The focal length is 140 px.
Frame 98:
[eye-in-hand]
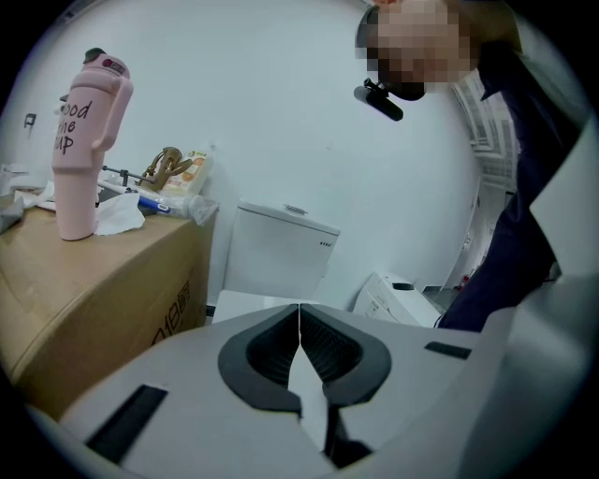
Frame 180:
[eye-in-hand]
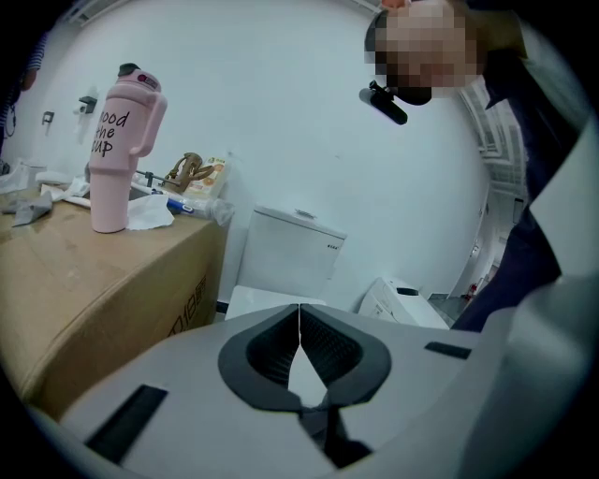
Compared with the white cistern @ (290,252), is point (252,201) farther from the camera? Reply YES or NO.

YES

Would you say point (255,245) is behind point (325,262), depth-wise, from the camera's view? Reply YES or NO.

NO

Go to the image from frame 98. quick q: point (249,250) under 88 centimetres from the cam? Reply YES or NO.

YES

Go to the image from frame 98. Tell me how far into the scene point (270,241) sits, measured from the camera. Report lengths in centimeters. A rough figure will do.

43 centimetres

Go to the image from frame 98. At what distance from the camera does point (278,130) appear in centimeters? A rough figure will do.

51 centimetres

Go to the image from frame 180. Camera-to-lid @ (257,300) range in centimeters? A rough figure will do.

43 centimetres

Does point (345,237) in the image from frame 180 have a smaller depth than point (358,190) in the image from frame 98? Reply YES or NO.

YES

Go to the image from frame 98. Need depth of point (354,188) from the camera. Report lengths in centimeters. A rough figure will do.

69 centimetres

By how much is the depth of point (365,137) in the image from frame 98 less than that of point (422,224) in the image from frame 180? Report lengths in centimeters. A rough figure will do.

27 centimetres

